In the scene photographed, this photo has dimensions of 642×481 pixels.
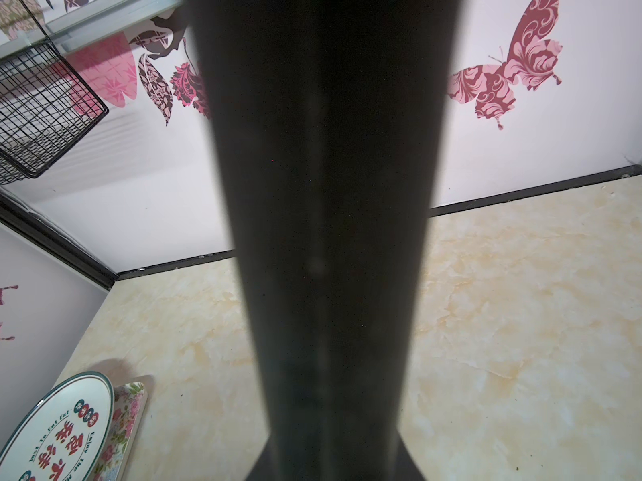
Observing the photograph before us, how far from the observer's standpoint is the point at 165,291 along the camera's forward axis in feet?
2.06

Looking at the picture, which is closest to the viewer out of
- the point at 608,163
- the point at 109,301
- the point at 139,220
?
the point at 608,163

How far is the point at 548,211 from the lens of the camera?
446 mm

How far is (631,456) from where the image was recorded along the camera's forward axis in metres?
0.26

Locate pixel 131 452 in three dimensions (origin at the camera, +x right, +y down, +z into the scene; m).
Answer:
(-0.283, 0.296, 0.429)

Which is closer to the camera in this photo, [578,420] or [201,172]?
[578,420]

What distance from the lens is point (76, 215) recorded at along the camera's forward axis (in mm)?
611

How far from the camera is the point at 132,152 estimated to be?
0.50 metres

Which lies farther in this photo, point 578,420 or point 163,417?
point 163,417

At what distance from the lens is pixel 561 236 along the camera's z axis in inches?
16.23

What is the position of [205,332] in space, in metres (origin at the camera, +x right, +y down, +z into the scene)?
(-0.215, 0.160, 0.523)

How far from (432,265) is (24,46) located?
62.7cm

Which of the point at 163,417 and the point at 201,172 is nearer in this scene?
the point at 163,417

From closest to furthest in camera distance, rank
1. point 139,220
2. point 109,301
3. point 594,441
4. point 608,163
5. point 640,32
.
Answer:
point 594,441, point 640,32, point 608,163, point 139,220, point 109,301

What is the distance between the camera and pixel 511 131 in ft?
1.48

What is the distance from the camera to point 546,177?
19.62 inches

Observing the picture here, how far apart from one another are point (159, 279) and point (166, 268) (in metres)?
0.04

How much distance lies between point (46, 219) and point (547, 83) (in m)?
1.00

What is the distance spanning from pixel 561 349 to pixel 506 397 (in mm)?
93

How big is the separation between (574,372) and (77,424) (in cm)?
72.9

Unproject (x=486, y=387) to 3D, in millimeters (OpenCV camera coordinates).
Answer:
(207, 171, 331)

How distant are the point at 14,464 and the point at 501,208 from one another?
0.89 meters

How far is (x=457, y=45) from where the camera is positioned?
14.52 inches
